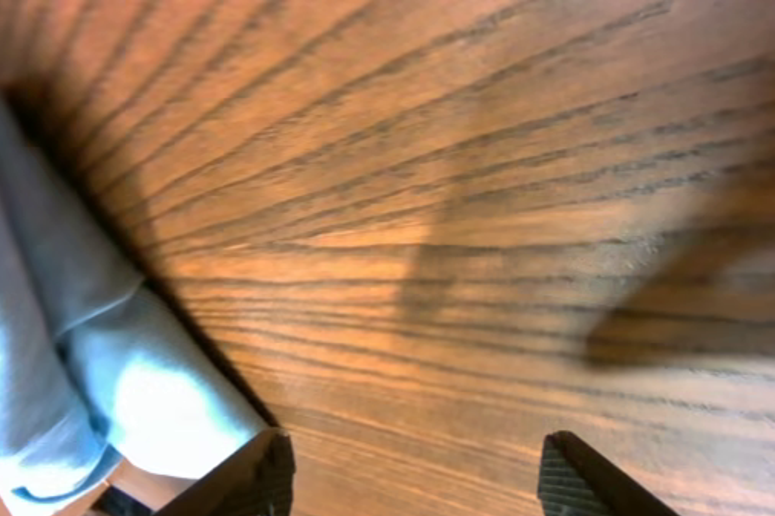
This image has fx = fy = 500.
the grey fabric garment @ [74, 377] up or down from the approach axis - Down
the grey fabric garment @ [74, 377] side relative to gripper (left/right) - Left
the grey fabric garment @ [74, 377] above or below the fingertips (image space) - Above
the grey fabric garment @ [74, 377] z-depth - 18.0 cm
